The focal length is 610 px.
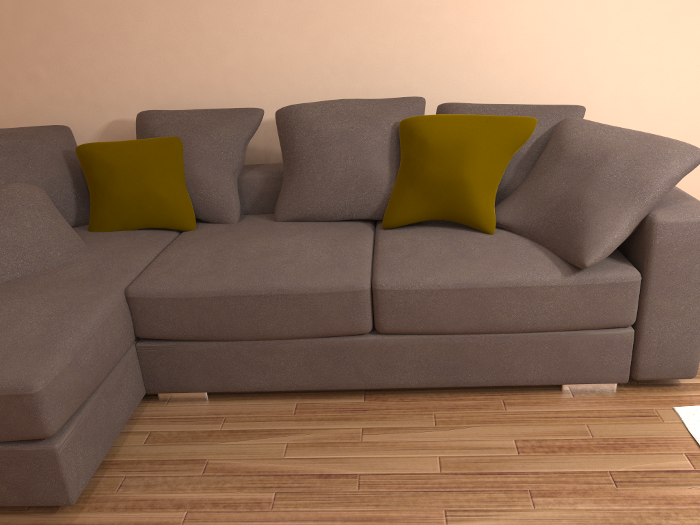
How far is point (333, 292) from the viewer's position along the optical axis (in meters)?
2.37

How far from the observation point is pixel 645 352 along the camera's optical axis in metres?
2.40

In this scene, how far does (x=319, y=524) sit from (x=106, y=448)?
2.87ft

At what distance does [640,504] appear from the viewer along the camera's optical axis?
1934 millimetres

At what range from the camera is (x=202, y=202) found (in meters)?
3.13

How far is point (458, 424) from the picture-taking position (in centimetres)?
236

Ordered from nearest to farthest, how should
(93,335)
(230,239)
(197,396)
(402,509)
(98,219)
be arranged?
(402,509) < (93,335) < (197,396) < (230,239) < (98,219)

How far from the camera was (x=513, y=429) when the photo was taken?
232 centimetres

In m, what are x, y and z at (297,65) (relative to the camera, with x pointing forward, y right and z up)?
(3.45, -0.30, 1.12)

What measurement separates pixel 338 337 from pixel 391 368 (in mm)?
255

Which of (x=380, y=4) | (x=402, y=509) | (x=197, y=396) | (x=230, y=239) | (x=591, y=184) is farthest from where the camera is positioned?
(x=380, y=4)

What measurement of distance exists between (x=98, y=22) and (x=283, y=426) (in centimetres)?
253

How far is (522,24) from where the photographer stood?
330 cm

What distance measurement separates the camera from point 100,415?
221cm

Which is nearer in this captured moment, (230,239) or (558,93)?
(230,239)

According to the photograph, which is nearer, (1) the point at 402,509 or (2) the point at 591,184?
(1) the point at 402,509

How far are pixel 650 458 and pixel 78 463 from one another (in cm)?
197

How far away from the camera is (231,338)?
2475 millimetres

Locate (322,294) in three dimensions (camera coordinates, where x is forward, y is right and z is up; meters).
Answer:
(2.37, -0.11, -0.13)

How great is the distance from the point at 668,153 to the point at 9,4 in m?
3.48

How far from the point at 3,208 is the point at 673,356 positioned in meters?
2.84

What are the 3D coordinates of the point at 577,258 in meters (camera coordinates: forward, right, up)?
(2.27, 0.85, 0.02)

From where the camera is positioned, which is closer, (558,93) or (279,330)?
(279,330)
